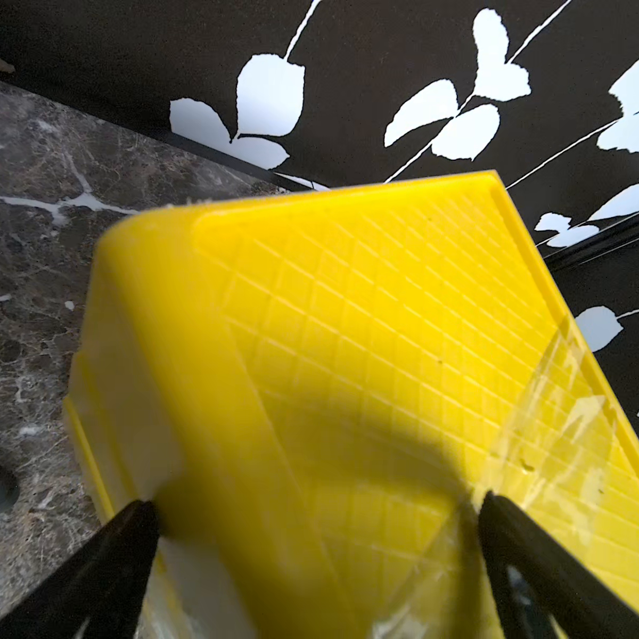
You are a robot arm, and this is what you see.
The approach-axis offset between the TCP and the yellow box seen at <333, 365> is 13 mm.
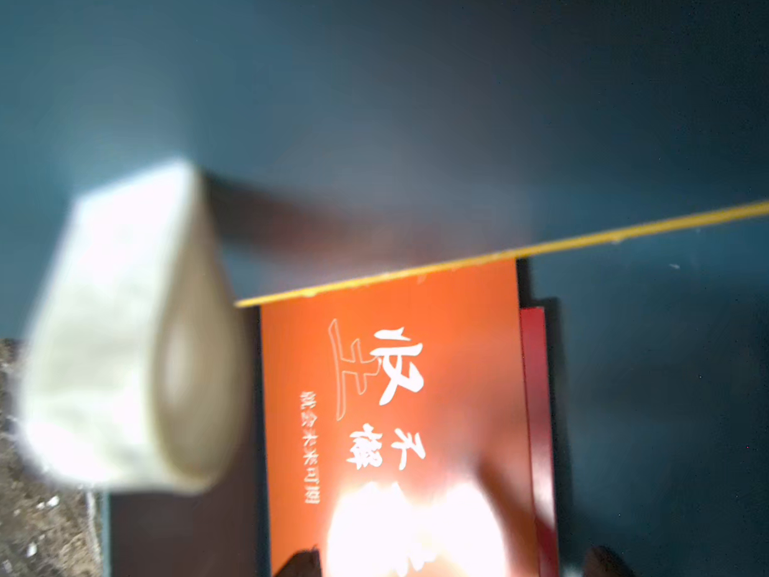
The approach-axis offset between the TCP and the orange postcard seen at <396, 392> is 56 mm.
